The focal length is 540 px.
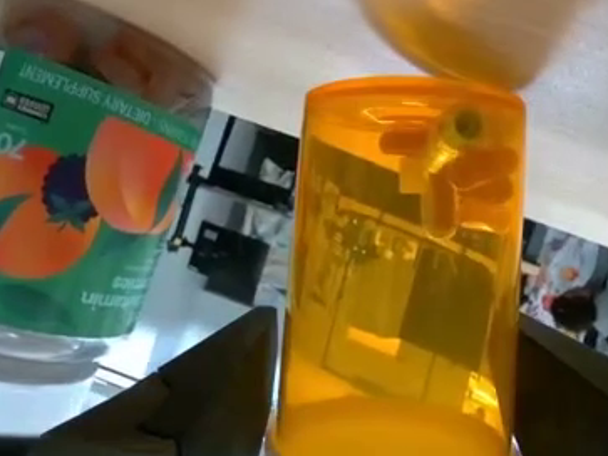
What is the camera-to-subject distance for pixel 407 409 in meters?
0.083

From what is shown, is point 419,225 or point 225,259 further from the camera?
point 225,259

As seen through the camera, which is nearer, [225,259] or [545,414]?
[545,414]

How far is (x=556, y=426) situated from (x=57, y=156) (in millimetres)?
146

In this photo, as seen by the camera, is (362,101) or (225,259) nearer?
(362,101)

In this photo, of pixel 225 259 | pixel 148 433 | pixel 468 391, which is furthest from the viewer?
pixel 225 259

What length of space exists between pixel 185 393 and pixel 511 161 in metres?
0.061

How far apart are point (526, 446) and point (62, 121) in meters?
0.146

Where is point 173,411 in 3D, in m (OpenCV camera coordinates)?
(-0.016, 0.022, 0.066)

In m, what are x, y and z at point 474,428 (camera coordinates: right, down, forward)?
(0.026, 0.031, 0.081)

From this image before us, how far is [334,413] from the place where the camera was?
8.5cm

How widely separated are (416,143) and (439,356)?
3.3 cm

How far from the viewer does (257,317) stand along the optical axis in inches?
3.94

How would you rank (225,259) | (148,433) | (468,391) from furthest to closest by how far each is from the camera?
(225,259), (468,391), (148,433)

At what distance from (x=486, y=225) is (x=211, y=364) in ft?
0.156

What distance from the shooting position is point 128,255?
0.181m

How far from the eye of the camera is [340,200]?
0.088 meters

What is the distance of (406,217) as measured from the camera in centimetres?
8.5

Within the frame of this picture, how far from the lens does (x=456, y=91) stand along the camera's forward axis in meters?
0.085

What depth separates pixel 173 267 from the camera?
312.5 centimetres

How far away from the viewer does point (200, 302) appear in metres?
3.112

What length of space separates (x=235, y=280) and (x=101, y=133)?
9.507 ft

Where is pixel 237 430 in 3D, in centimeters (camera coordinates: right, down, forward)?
(-1.0, 2.9, 7.9)
